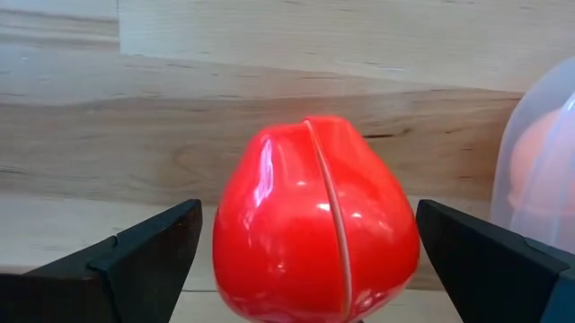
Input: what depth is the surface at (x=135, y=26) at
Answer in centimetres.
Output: Approximately 10.0 centimetres.
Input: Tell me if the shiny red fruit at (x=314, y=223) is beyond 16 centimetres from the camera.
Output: No.
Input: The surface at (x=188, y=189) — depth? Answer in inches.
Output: 4.5 inches or so.
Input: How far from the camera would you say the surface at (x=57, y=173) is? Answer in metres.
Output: The depth is 0.112 metres.
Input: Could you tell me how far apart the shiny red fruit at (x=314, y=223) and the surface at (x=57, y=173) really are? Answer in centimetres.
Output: It's about 10.4 centimetres.
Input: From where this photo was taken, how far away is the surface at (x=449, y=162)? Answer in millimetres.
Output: Approximately 116 millimetres.
